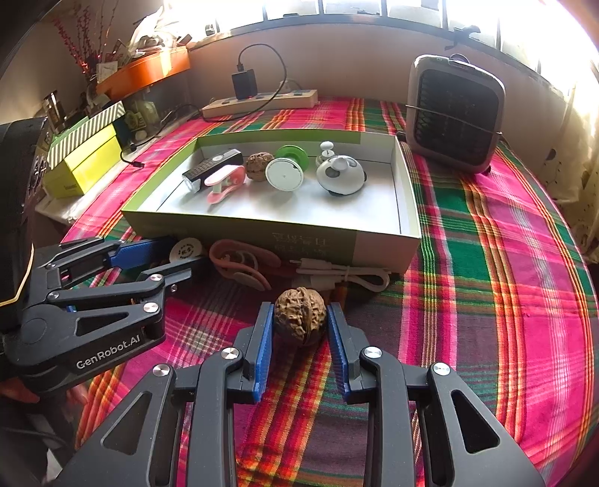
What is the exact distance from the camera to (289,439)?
0.09 metres

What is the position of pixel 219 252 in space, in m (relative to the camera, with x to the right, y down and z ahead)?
(-0.052, 0.001, 0.147)

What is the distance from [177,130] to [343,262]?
49.0 centimetres

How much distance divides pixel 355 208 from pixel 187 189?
17.8cm

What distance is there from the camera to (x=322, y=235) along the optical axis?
127mm

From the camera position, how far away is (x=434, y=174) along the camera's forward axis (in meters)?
0.21

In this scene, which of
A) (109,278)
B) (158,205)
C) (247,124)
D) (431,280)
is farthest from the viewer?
(247,124)

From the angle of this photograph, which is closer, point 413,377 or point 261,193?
point 413,377

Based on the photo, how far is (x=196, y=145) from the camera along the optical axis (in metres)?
0.25

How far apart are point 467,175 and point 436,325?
7.91 inches

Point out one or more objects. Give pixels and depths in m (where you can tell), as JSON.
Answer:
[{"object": "coiled white cable", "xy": [344, 275]}, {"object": "shallow green-and-white box", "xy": [377, 244], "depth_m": 0.122}, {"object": "small white jar", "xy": [186, 250], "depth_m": 0.147}, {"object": "grey heater", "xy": [455, 112], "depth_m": 0.168}, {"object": "power strip", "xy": [261, 99], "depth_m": 0.387}]

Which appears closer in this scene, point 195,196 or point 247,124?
point 195,196

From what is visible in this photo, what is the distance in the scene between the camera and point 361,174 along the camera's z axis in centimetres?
19.1

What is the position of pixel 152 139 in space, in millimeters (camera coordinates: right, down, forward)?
(-347, -266, 424)

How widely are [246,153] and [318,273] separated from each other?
0.19 meters

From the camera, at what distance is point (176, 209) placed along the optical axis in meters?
0.21

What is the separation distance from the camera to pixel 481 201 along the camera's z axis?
17.8cm

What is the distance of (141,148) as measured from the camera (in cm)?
39.7
